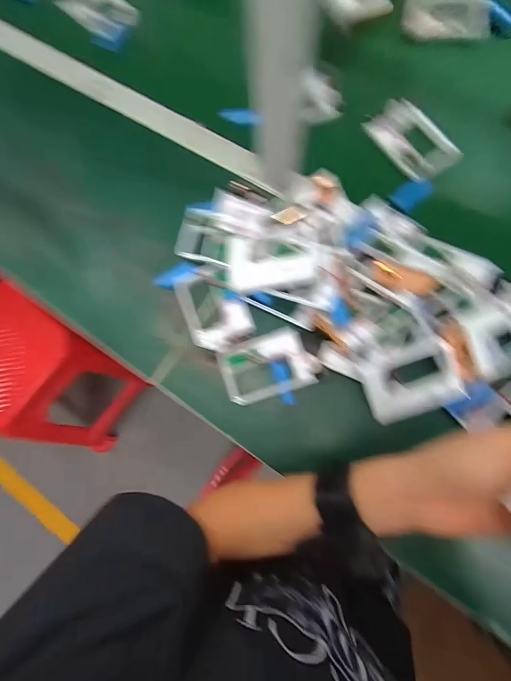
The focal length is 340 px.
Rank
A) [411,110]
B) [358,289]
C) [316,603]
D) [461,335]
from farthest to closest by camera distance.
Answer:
[411,110], [358,289], [461,335], [316,603]

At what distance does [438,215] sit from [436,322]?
274 mm

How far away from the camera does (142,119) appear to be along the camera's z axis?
1.772ft

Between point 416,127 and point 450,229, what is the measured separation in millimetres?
176

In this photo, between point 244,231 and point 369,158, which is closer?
point 244,231

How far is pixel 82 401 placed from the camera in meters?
1.163

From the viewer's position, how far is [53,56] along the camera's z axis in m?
0.557

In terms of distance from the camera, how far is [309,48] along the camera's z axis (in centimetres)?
55.6

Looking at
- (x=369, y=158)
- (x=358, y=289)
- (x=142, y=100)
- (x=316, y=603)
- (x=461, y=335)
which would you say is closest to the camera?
(x=316, y=603)

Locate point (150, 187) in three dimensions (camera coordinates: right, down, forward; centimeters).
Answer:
(-18.7, -26.7, 59.5)

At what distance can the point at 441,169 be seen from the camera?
477 millimetres

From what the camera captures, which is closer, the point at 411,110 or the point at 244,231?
the point at 244,231

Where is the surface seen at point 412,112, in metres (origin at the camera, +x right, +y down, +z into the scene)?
(0.205, -0.299, 0.474)

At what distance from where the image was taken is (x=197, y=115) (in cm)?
87.3

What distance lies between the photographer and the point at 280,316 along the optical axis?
16.16 inches

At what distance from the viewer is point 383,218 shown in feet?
1.391

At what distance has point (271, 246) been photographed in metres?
0.399

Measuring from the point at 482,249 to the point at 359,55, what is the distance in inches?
14.03

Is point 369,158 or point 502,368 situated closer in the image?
point 502,368

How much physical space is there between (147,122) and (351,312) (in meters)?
0.450

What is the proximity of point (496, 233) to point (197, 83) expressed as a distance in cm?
74.5

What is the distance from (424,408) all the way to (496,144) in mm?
403

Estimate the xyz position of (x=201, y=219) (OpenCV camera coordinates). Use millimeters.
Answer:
(-70, -150, 428)
